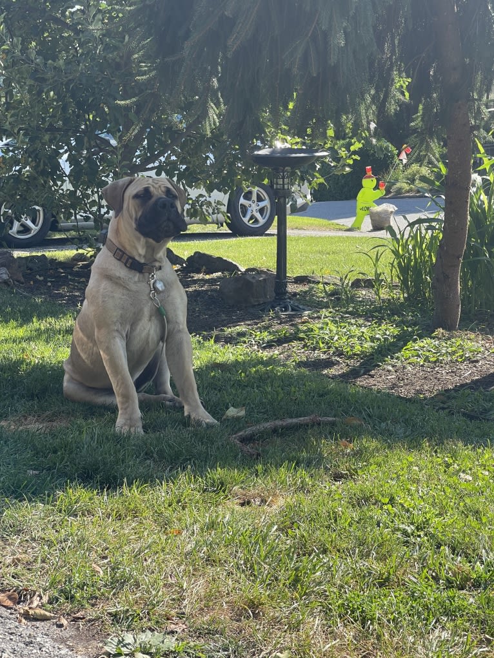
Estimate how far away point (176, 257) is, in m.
10.12
